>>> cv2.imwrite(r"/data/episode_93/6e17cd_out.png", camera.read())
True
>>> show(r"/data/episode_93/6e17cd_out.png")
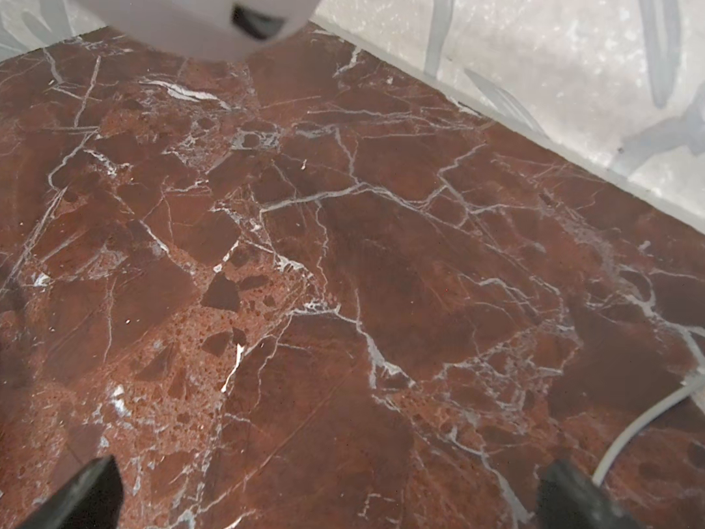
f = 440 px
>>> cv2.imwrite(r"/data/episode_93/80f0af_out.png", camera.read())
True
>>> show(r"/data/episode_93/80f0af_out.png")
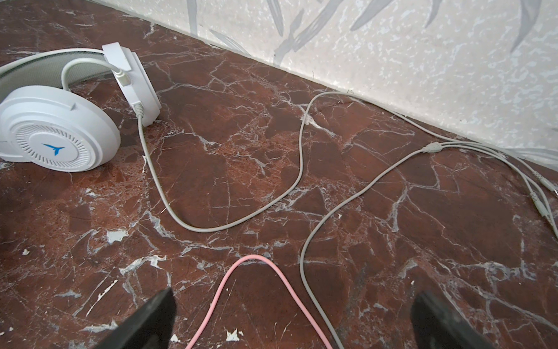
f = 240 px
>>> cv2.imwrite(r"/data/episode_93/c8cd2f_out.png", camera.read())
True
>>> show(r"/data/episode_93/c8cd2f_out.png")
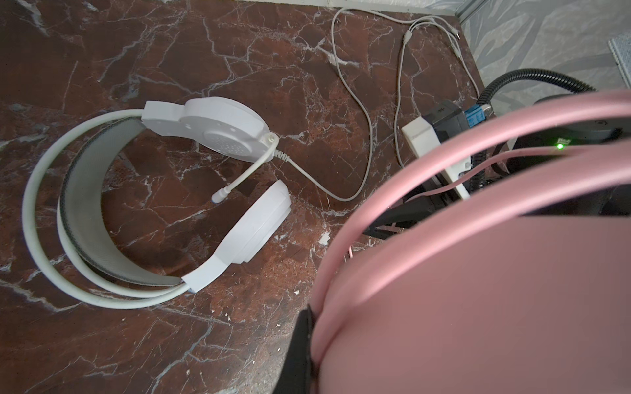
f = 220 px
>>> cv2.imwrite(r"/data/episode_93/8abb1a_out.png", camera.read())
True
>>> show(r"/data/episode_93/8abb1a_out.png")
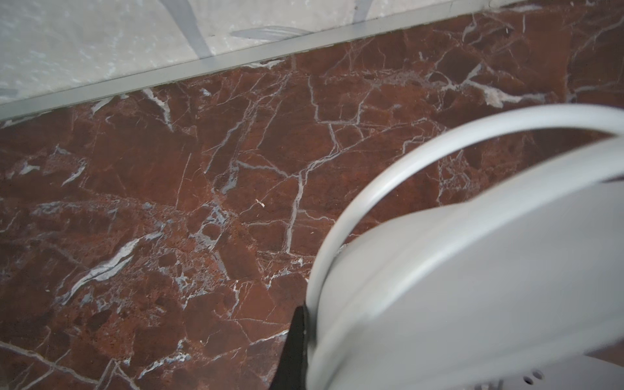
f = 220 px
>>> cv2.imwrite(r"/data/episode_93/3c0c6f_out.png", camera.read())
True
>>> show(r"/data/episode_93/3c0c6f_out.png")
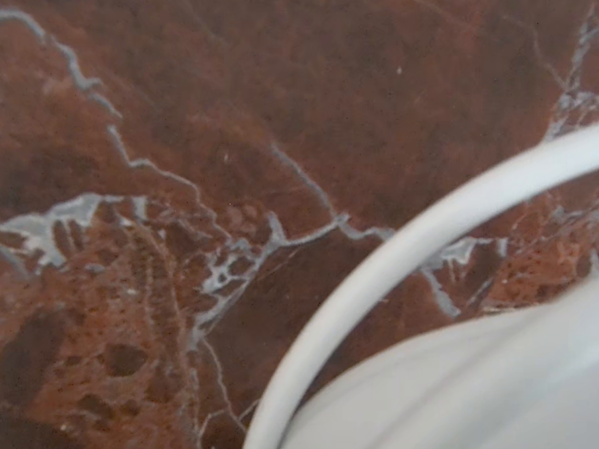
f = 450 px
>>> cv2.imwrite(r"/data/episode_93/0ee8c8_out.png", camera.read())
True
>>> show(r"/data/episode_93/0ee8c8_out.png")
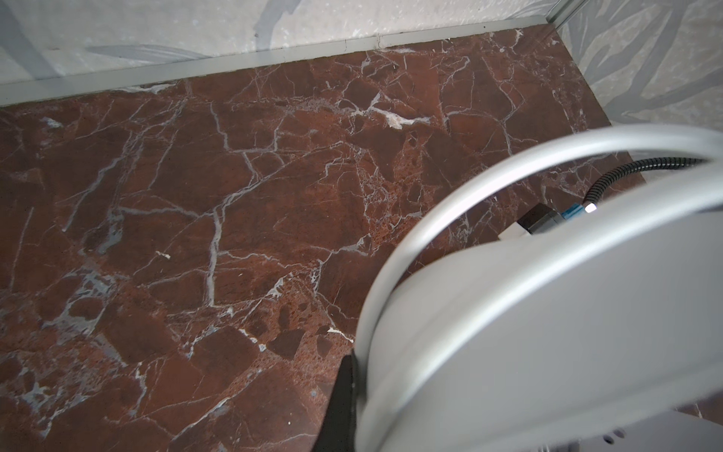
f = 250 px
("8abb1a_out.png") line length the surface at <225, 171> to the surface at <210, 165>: 18 millimetres.
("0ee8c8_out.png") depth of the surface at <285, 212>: 258 millimetres.
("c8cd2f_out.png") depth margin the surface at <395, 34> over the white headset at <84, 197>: 264 millimetres.
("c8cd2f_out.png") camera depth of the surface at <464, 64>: 551 millimetres.
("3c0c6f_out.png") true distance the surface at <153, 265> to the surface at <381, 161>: 57 millimetres.
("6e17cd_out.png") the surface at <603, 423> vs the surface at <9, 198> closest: The surface at <603, 423>.
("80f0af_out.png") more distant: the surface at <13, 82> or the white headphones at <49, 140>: The surface at <13, 82>.
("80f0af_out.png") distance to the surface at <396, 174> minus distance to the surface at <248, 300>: 104 millimetres.
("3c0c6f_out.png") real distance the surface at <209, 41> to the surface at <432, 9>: 54 millimetres.
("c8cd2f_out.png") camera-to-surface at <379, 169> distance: 388 millimetres.
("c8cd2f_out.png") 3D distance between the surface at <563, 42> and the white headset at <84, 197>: 880 millimetres.
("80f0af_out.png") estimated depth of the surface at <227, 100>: 406 millimetres.
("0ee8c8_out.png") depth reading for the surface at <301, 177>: 272 millimetres.
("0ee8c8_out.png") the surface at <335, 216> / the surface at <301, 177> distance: 53 millimetres.
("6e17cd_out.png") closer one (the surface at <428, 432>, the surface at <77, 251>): The surface at <428, 432>.
